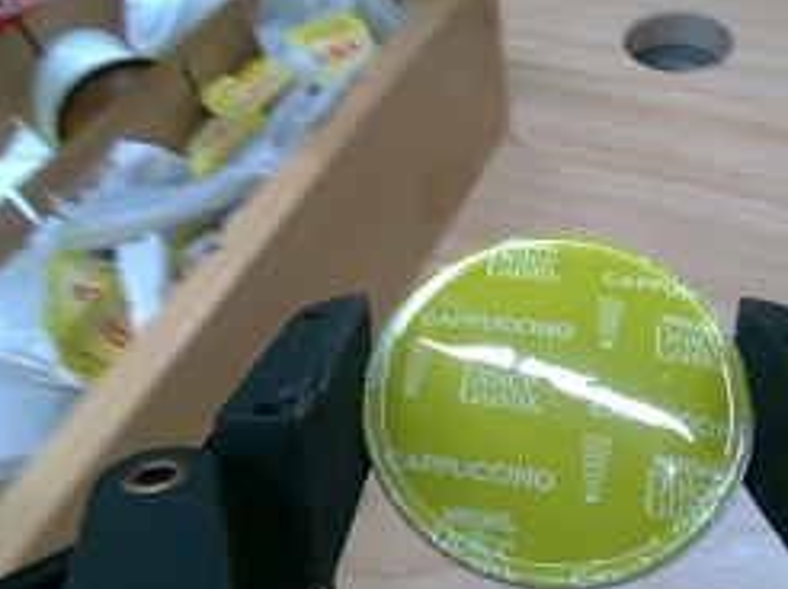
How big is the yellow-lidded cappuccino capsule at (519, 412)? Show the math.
True size ≈ 4.5 cm
Edge pixels: (366, 412), (751, 412)
Size in the image = 751 − 366 = 385 px
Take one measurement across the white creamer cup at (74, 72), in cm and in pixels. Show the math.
True size ≈ 4.1 cm
Edge pixels: (34, 113), (111, 36)
Size in the image = √((111 − 34)² + (113 − 36)²) = 109 px
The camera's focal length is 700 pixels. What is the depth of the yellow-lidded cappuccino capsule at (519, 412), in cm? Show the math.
Depth = focal length × true size / size in the image = 700 × 4.5 / 385 = 8.2 cm
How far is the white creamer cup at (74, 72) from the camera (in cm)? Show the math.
Depth = focal length × true size / size in the image = 700 × 4.1 / 109 = 26.3 cm
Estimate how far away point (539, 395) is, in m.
0.082
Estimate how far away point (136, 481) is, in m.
0.066
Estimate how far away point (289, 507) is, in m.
0.069
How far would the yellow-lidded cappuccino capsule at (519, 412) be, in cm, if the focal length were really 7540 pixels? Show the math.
Depth = focal length × true size / size in the image = 7540 × 4.5 / 385 = 88.1 cm
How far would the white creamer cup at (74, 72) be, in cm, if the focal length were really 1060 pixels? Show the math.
Depth = focal length × true size / size in the image = 1060 × 4.1 / 109 = 39.9 cm
